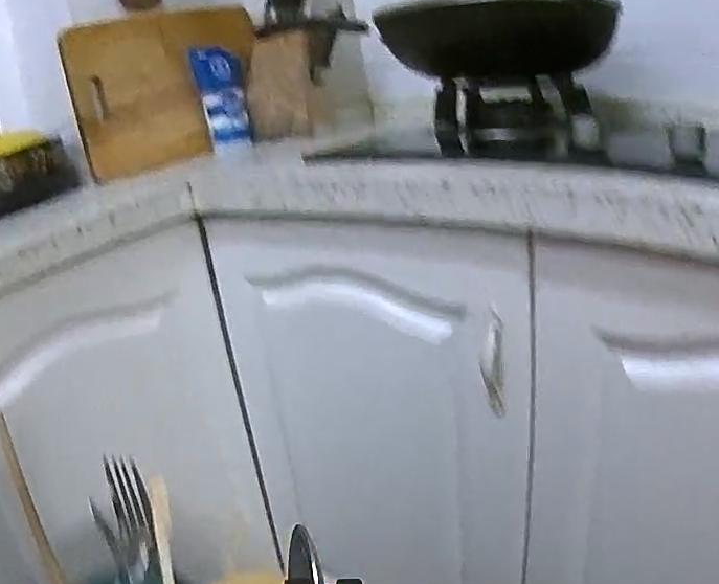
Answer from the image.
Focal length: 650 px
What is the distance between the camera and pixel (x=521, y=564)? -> It's 26.9 inches away.
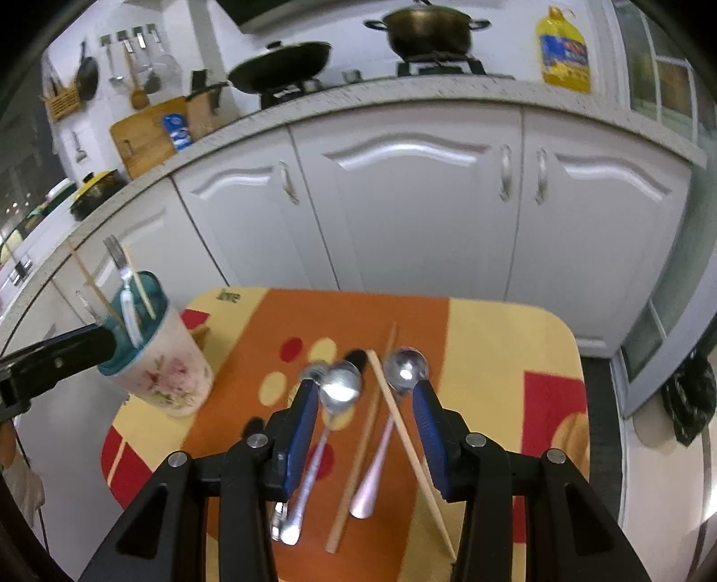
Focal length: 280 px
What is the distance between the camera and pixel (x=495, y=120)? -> It's 13.2 inches away.
